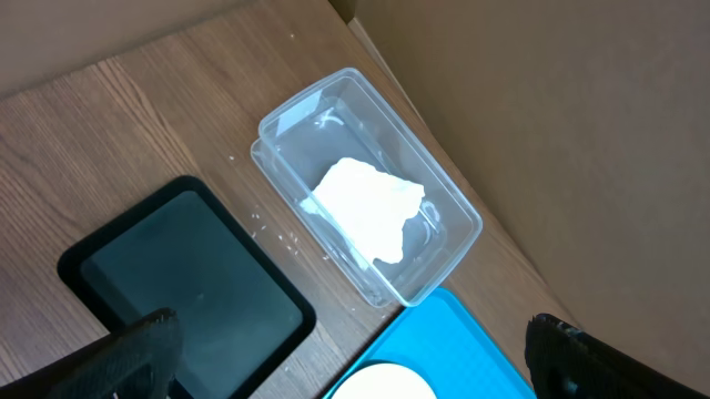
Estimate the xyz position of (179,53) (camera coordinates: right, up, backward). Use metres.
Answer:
(-0.276, 0.227, -0.553)

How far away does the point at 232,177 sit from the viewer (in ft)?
1.743

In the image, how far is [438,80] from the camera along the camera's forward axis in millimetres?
627

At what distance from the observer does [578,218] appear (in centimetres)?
56.0

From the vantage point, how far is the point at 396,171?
61.1 cm

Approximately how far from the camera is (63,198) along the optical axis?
1.469ft

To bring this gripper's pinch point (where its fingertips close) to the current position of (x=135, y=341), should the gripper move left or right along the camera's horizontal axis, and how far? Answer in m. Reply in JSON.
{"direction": "left", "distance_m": 0.046}

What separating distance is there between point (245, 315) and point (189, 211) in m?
0.162

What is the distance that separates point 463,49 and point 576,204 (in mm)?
296

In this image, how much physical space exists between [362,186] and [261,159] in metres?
0.158

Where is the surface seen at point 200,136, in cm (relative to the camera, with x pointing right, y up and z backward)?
(-23.3, 9.4, -53.1)

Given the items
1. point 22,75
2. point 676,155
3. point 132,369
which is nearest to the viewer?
point 132,369

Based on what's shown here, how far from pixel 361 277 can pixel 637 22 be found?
1.499 feet

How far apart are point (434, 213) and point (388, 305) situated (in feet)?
0.556

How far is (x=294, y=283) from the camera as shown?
1.713 feet

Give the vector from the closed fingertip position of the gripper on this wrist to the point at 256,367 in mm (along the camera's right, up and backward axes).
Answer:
(-132, -186, -376)

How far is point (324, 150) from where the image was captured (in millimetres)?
590

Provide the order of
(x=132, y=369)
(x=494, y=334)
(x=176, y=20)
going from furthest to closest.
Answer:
1. (x=494, y=334)
2. (x=176, y=20)
3. (x=132, y=369)

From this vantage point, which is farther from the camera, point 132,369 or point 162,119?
point 162,119

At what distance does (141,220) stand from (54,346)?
16.6 centimetres

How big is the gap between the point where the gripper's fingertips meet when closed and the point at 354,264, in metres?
0.447

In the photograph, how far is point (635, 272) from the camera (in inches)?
21.01

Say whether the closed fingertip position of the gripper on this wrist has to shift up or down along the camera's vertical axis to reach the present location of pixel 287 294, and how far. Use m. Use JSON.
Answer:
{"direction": "down", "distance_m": 0.099}

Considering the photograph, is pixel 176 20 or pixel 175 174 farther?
pixel 176 20

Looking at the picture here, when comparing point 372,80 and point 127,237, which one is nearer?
point 127,237

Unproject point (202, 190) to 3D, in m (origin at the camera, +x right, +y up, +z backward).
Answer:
(-0.219, 0.015, -0.507)

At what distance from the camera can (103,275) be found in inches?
17.24
